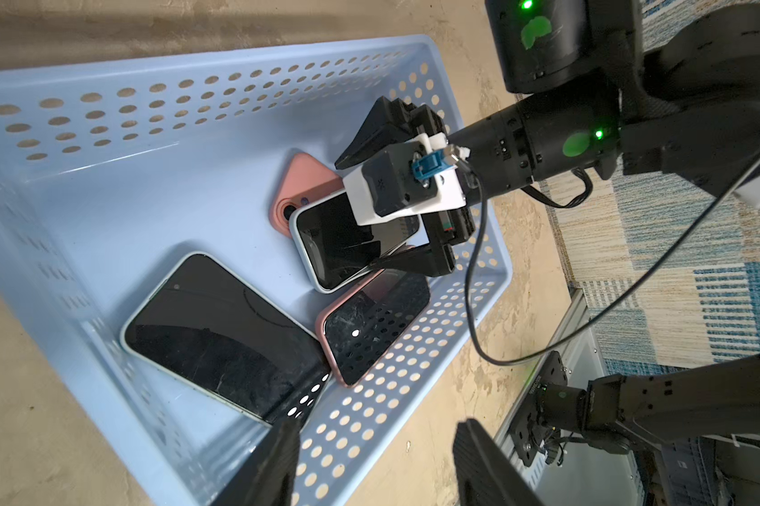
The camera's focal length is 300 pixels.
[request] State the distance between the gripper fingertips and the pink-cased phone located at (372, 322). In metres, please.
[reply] Estimated at 0.188 m.
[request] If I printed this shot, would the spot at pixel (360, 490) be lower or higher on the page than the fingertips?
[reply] The spot at pixel (360, 490) is lower in the shot.
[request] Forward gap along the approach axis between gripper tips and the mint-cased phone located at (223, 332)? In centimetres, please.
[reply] Roughly 10.8 cm ahead of the tips.
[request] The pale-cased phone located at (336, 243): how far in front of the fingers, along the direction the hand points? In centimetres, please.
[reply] Close to 18.1 cm.
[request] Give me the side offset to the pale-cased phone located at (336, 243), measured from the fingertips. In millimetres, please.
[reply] My estimate is 39 mm left.
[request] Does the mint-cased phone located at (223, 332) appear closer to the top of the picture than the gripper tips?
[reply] Yes.
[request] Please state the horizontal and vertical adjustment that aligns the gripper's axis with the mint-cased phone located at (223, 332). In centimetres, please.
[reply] It's 11.1 cm left and 5.0 cm down in the gripper's frame.
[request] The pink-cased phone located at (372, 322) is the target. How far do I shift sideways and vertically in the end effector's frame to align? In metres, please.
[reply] To line the gripper up with the pink-cased phone located at (372, 322) in its own frame, it should move 0.008 m left and 0.086 m down.
